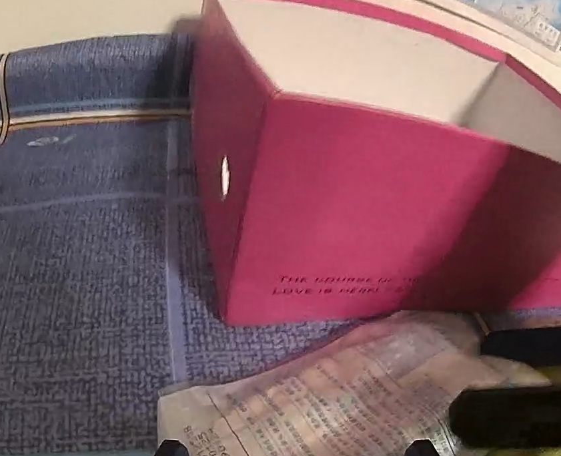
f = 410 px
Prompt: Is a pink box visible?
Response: Yes.

